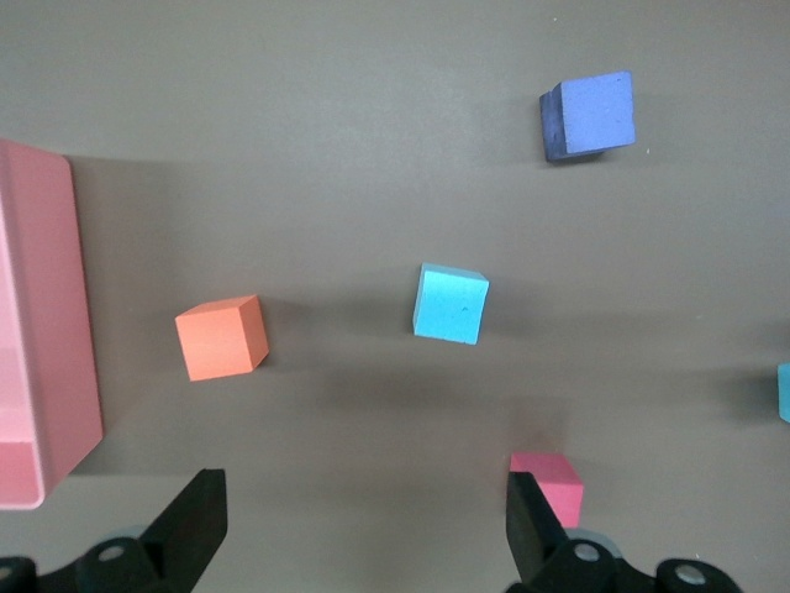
From the end effector fingertips to the block @ x=451, y=293 it is 279 mm.
The side offset from the fingertips to the pink bin @ x=51, y=414 works out to 303 mm to the left.
To be level with the pink bin @ x=51, y=414, the gripper must still advance 258 mm.
